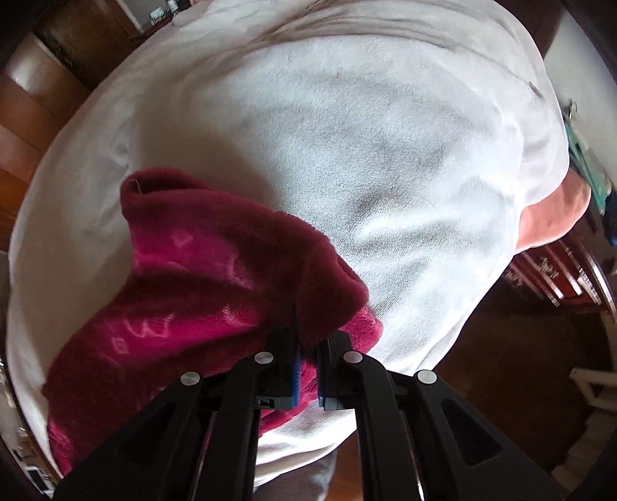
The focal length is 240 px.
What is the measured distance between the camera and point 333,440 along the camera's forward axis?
7.81 inches

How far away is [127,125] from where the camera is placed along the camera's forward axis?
0.858 feet

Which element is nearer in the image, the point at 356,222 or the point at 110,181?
the point at 356,222

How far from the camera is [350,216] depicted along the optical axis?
156 millimetres

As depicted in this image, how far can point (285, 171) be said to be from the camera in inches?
6.09

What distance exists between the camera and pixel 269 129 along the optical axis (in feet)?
0.508

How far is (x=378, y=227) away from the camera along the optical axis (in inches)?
6.20

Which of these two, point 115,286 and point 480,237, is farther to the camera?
point 115,286

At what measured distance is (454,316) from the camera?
186 mm

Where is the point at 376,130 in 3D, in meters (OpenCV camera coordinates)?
(0.050, -0.086, 0.146)

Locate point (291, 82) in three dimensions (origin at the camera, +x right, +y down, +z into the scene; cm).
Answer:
(-1.1, -13.2, 15.0)

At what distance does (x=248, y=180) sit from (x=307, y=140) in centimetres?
5.0

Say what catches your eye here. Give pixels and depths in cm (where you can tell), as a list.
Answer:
- pink cushion (555, 216)
- blanket (366, 154): 14.9 cm
- pants (185, 285)

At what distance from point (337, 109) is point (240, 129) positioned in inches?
2.88

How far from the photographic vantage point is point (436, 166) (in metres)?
0.146

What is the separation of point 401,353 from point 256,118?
21.9 cm

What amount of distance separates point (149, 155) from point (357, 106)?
228 mm
